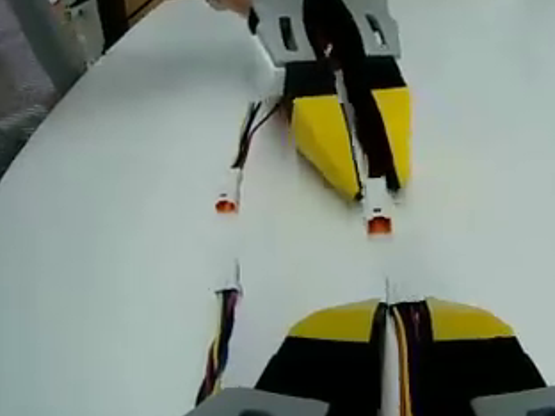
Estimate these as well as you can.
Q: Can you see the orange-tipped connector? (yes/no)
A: yes
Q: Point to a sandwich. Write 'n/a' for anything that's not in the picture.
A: n/a
